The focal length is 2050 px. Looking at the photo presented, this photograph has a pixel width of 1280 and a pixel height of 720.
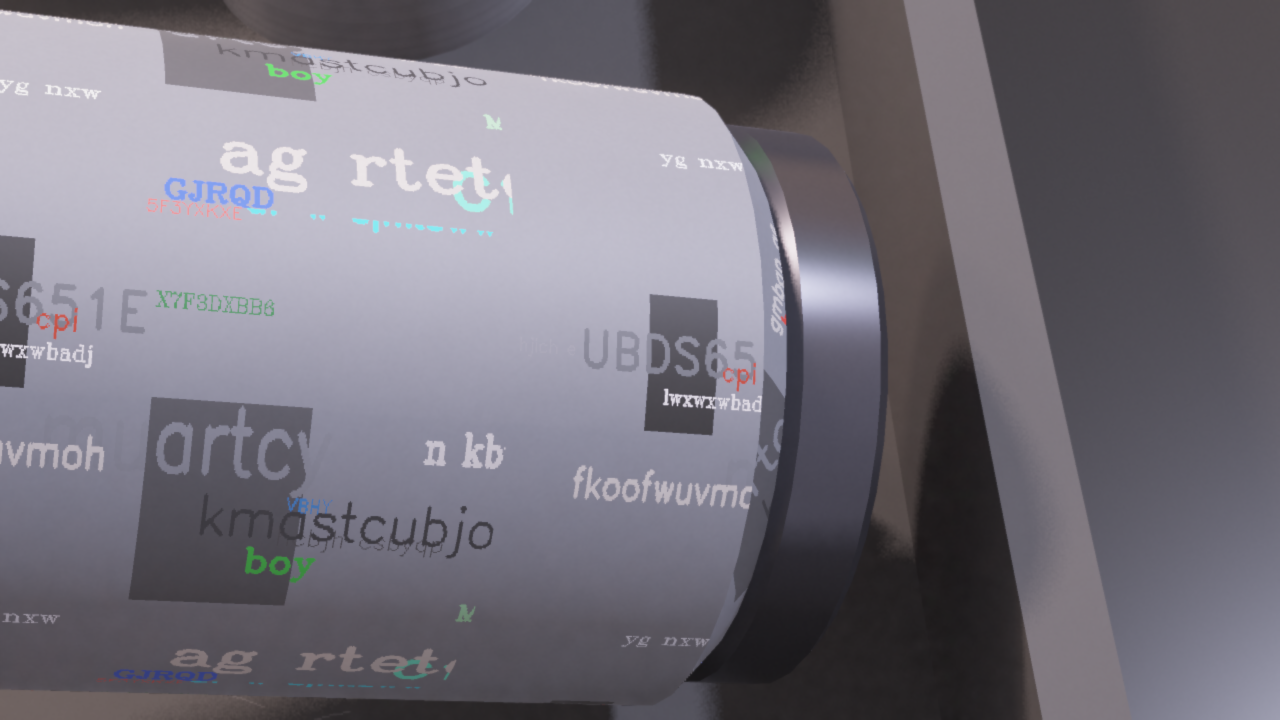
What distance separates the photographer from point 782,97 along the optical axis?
0.430 m

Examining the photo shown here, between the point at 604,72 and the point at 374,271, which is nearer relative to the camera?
the point at 374,271

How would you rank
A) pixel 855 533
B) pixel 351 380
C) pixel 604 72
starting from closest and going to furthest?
pixel 351 380 → pixel 855 533 → pixel 604 72

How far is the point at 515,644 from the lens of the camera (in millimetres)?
266

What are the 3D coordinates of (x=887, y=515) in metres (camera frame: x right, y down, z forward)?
(0.045, 0.028, 0.373)

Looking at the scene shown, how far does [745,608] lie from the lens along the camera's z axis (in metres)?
0.277

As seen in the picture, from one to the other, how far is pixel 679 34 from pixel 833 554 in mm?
194

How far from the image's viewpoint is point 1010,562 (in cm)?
28.7

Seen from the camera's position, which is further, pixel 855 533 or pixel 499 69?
pixel 499 69

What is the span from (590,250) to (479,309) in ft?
0.056

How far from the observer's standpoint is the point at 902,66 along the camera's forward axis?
1.154ft

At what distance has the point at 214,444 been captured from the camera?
0.241 meters

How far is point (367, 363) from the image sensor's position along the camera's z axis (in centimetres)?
24.5

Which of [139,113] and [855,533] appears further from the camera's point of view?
[855,533]

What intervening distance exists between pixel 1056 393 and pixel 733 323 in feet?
0.212

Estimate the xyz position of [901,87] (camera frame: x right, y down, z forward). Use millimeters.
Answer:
(45, -47, 354)

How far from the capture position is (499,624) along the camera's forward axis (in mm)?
263

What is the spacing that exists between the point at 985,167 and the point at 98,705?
17.5cm

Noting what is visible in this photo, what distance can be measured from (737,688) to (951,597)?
0.043 m

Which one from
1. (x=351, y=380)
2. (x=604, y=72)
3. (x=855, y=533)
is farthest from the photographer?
(x=604, y=72)

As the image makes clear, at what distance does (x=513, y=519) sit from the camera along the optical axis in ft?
0.834

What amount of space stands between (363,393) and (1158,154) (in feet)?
0.764

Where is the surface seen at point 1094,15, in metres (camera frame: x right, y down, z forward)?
(0.099, -0.075, 0.448)
